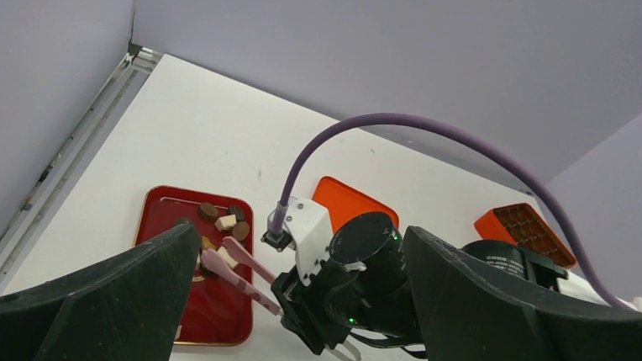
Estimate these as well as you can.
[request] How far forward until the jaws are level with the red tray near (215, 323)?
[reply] Around 8.6 centimetres
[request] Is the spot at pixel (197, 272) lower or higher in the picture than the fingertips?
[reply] Lower
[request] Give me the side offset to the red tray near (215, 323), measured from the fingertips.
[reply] 12.7 centimetres left
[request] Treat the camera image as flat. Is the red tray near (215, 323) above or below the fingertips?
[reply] Below
